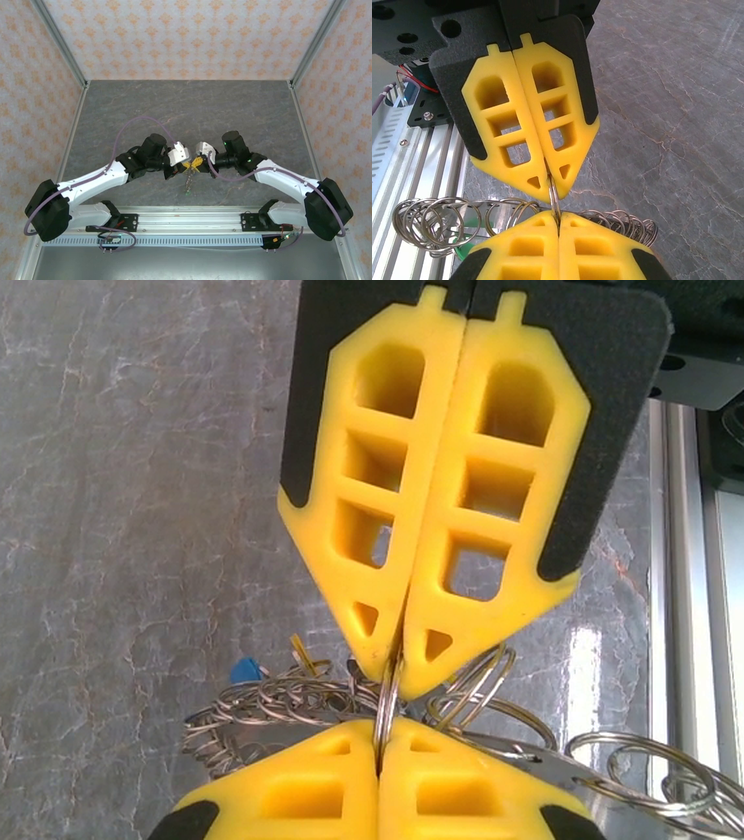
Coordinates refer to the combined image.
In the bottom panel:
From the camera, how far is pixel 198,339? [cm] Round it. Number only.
34
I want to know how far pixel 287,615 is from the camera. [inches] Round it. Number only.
10
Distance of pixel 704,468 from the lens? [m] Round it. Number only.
0.30
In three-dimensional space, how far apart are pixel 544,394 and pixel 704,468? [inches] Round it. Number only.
11
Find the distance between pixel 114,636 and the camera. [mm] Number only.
243
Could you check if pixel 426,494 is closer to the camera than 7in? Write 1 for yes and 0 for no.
1
